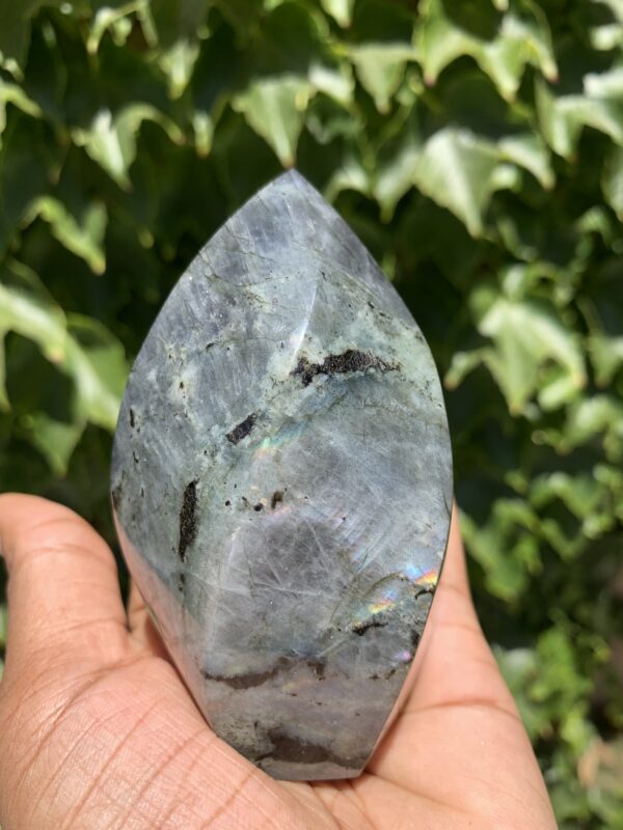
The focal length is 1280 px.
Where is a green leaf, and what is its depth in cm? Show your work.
Pixel: (531, 352)
Opposite edges: (493, 302), (567, 399)
Size in pixels = √((567 - 493)² + (399 - 302)²) = 122 px
True size ≈ 5.5 cm
Depth = focal length · true size / size in pixels = 1280 · 5.5 / 122 = 57.7 cm
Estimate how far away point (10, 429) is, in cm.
54.6
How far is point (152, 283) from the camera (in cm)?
54.4
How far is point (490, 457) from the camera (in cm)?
61.6
